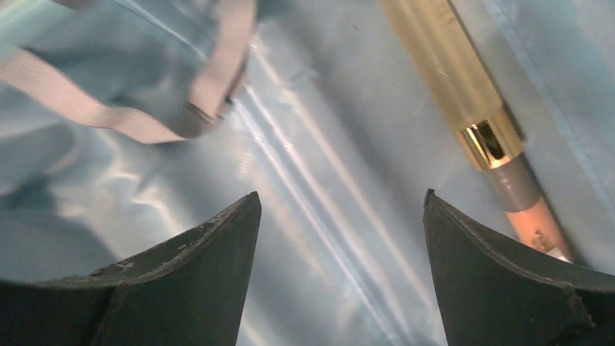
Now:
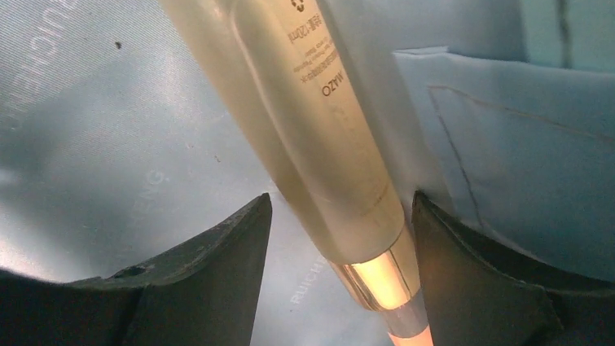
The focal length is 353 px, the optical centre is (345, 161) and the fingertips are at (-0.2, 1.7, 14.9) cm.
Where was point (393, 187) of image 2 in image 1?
[488, 78]
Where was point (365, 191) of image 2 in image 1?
[468, 79]
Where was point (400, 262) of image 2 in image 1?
[503, 129]
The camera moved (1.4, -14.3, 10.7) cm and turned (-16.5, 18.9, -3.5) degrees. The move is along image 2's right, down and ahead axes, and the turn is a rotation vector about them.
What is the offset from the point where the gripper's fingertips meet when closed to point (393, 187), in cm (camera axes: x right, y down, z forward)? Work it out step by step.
Match in image 1: (488, 78)
Lens distortion: small
Corrected for the turn = (488, 78) rotated by (16.5, -18.9, 3.5) degrees = (380, -23)
Shift in y = -23 - 187 = -210 px
Pixels from centre = -23 - 161 = -184 px
Depth = (focal length * move down - pixels from centre * move ahead) / shift = (353 * (-14.3) - (-184) * 10.7) / (-210) = (-5047.9 - (-1968.8)) / (-210) = -3079.1 / (-210) = 14.7 cm
Right of the camera = (x - centre x) * depth / focal length = (393 - 345) * 14.7 / 353 = 2.0 cm
Down from the camera = (y - centre y) * depth / focal length = (187 - 161) * 14.7 / 353 = 1.1 cm
Offset = (right, down, depth) - fingertips = (2.0, 1.1, 14.7) - (-0.2, 1.7, 14.9) = (2.2, -0.6, -0.2) cm
Between the fingers? maybe
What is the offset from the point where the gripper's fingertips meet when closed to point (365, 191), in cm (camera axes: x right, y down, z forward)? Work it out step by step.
Match in image 1: (468, 79)
Lens distortion: small
Corrected for the turn = (468, 79) rotated by (16.5, -18.9, 3.5) degrees = (361, -26)
Shift in y = -26 - 191 = -217 px
Pixels from centre = -26 - 161 = -187 px
Depth = (focal length * move down - pixels from centre * move ahead) / shift = (353 * (-14.3) - (-187) * 10.7) / (-217) = (-5047.9 - (-2000.9)) / (-217) = -3047 / (-217) = 14.0 cm
Right of the camera = (x - centre x) * depth / focal length = (365 - 345) * 14.0 / 353 = 0.8 cm
Down from the camera = (y - centre y) * depth / focal length = (191 - 161) * 14.0 / 353 = 1.2 cm
Offset = (right, down, depth) - fingertips = (0.8, 1.2, 14.0) - (-0.2, 1.7, 14.9) = (1.0, -0.5, -0.9) cm
Between the fingers? yes
